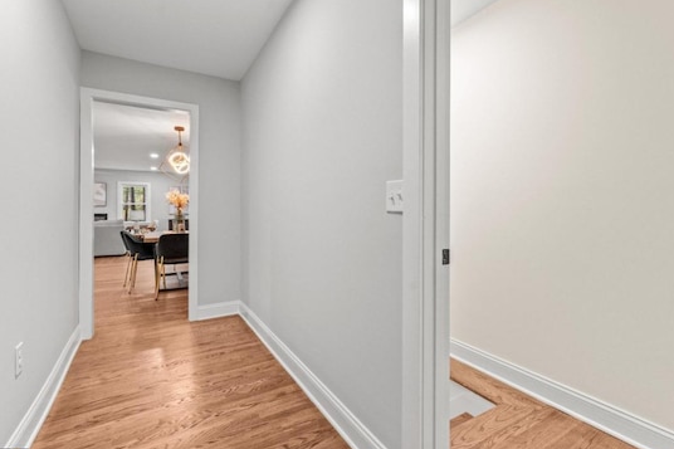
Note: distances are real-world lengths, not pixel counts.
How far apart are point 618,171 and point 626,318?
707 mm

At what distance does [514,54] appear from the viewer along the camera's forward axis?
6.60 feet

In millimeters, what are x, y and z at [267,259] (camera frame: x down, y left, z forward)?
(271, 548, 2711)

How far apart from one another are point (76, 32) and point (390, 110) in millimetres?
2697

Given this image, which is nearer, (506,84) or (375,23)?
(375,23)

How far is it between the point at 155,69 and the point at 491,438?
3689mm

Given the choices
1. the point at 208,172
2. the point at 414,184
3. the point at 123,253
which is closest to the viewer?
the point at 414,184

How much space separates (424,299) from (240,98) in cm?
301

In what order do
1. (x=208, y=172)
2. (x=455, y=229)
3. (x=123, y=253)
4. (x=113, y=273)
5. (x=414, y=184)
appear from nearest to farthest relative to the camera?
(x=414, y=184)
(x=455, y=229)
(x=208, y=172)
(x=113, y=273)
(x=123, y=253)

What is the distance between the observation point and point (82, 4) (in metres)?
2.21

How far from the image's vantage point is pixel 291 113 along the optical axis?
2.21m

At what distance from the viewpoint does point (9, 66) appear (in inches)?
54.8

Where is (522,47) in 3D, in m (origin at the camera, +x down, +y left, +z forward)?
(-1.09, -1.14, 1.96)

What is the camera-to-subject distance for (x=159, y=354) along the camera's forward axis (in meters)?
2.58

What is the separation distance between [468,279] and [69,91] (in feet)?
10.3

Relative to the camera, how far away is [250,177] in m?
3.08

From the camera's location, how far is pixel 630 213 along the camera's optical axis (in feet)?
5.08

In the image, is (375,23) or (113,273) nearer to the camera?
(375,23)

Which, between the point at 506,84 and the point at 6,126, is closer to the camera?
the point at 6,126

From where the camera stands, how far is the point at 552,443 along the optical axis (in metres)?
1.56

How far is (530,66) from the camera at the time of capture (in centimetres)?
194

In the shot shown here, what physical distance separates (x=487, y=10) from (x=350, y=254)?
1941 mm

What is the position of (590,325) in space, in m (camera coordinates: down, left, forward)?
(0.51, -1.30, 1.71)
